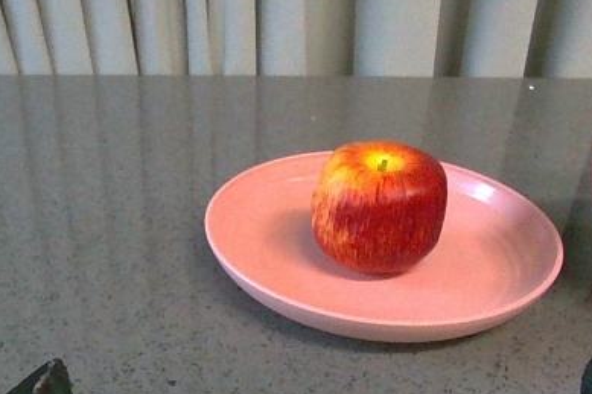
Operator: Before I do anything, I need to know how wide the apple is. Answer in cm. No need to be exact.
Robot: approximately 7cm
